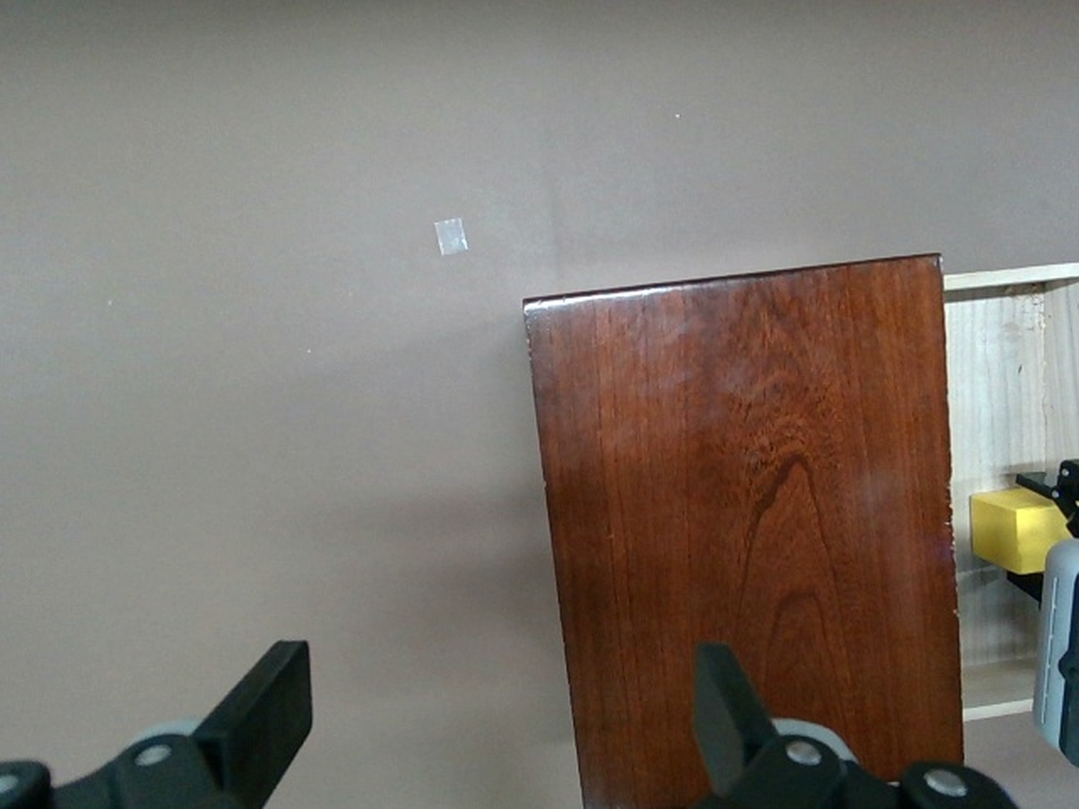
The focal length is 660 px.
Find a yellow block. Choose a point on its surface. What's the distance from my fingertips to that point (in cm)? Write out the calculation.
Where the fingertips would meet: at (503, 658), depth ~ 16.4 cm
Yellow block: at (1017, 523), depth ~ 46.7 cm
Forward = object depth - fingertip depth = 46.7 - 16.4 = 30.3 cm
Right of the fingertips ~ 35.1 cm
Down from the fingertips ~ 1.8 cm
Straight-line distance = sqrt(forward**2 + right**2 + down**2) = sqrt(30.3**2 + 35.1**2 + 1.8**2) = 46.4 cm
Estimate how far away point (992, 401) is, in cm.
50.1
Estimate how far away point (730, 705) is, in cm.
11.9
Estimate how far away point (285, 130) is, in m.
0.573
